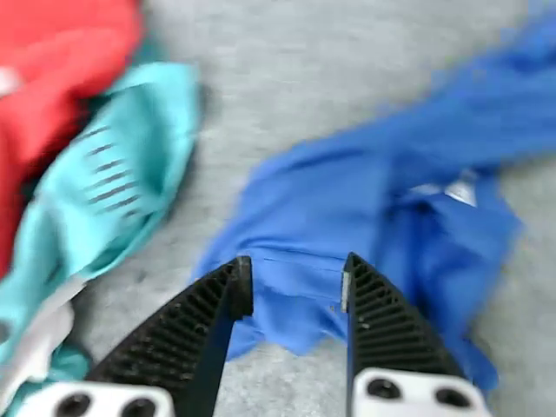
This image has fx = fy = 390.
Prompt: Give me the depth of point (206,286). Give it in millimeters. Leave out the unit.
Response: 114

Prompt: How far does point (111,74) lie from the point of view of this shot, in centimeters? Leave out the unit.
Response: 21.2

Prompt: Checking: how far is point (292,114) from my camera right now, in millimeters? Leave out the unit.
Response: 220

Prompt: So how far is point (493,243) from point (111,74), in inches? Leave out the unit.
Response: 8.6

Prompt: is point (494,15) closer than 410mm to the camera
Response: yes

